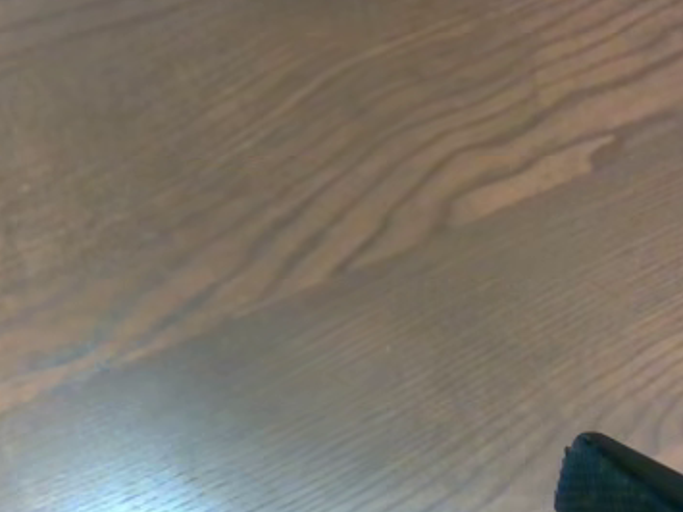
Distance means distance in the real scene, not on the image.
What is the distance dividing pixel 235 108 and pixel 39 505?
0.267m

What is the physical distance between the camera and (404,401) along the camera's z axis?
15.44 inches

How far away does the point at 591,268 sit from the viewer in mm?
418

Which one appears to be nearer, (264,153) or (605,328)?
(264,153)

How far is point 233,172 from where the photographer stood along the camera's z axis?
0.379 metres

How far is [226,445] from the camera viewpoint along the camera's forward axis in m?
0.371

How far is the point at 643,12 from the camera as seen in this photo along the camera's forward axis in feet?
1.417

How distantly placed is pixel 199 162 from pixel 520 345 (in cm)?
23.0

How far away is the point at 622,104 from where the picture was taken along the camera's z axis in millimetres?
426

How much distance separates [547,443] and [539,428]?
0.035 ft

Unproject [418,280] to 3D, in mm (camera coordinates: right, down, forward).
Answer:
(46, 15, 397)

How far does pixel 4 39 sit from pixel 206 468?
28.9cm

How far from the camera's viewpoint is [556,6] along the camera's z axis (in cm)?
42.1

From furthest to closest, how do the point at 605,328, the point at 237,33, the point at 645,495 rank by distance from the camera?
the point at 605,328
the point at 237,33
the point at 645,495

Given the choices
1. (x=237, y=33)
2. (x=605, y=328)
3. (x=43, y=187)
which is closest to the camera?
(x=43, y=187)

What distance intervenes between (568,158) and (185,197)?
243 millimetres

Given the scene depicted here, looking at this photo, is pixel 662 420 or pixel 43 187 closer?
pixel 43 187

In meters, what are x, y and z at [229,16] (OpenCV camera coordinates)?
(-0.070, -0.150, 0.382)

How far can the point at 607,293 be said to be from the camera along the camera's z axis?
419 millimetres

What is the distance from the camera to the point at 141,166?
368mm

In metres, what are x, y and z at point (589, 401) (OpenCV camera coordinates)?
(0.153, 0.091, 0.414)

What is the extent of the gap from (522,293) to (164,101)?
0.253 metres

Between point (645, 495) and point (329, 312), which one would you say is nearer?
point (645, 495)
